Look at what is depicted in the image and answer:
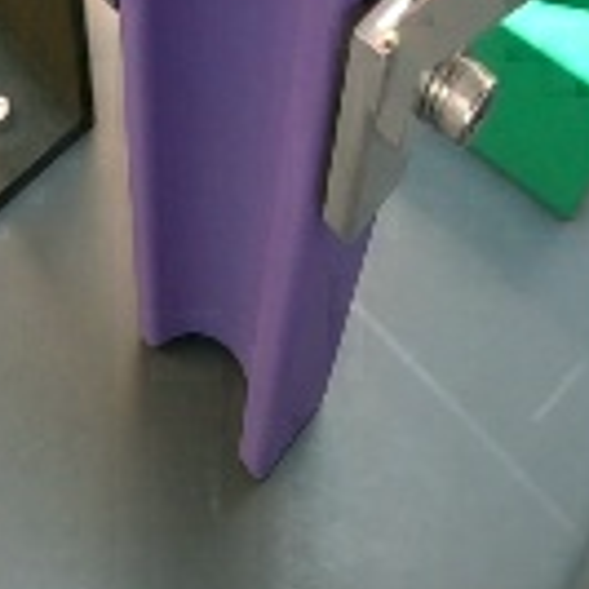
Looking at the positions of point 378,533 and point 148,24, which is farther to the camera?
point 378,533

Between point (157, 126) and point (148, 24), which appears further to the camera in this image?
point (157, 126)

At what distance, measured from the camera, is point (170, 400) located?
23.3 cm

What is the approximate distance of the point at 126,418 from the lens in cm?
22.8

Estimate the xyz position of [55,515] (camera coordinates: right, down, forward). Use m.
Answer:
(-0.074, 0.051, 0.212)

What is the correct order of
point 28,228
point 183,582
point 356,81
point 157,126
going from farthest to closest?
point 28,228, point 183,582, point 157,126, point 356,81

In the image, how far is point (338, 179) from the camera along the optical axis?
13.4cm

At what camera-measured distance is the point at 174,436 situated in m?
0.23

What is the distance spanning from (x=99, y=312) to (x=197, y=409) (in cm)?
4.4

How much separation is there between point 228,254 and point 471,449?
9.9 cm

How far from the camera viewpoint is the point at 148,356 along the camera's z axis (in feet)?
0.78

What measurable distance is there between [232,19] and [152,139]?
0.04 metres

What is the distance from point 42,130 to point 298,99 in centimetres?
16.8

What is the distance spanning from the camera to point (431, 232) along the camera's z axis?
277 mm

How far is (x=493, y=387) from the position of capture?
0.831ft

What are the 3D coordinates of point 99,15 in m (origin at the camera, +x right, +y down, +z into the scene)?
(-0.088, -0.095, 0.300)

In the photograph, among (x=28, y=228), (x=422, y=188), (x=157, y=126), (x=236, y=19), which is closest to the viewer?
(x=236, y=19)

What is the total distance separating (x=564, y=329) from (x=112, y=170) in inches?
6.92

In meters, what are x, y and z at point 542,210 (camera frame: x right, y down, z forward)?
(0.098, -0.026, 0.289)

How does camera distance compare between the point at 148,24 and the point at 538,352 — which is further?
the point at 538,352

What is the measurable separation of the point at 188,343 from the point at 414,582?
0.301 ft

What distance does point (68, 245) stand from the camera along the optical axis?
25.0 centimetres

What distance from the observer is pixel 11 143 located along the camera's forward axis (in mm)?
256
